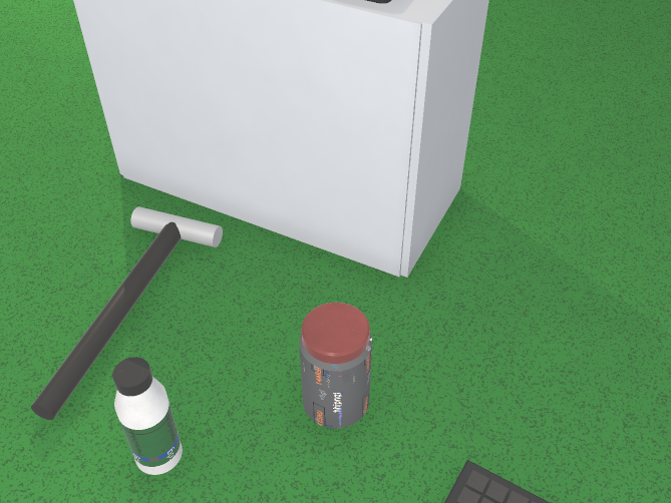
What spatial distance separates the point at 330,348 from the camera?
2.077 feet

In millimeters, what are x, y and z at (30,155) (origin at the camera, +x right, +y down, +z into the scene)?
(-423, -133, 1018)

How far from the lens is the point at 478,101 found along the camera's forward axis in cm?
111.2

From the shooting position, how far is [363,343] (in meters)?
0.64

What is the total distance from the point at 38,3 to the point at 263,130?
0.78 m

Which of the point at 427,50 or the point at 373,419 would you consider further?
the point at 373,419

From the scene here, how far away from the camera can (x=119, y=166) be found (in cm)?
97.9

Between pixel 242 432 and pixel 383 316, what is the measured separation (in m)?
0.20

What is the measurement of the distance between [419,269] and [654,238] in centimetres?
30.2

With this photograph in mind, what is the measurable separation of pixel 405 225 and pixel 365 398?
203 millimetres

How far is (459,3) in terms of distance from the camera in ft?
2.23

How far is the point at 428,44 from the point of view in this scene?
63.9 centimetres

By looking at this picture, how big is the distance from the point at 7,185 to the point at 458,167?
0.59 metres

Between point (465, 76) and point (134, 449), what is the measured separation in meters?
0.51

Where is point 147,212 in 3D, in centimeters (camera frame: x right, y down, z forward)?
(-22.9, -4.7, 89.6)

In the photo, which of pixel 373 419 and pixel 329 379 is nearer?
pixel 329 379

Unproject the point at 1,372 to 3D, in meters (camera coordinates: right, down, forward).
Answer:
(-0.345, 0.125, 0.764)

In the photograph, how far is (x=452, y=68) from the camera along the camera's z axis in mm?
734

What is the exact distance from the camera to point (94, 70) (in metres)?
0.87

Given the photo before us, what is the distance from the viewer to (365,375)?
0.67 meters
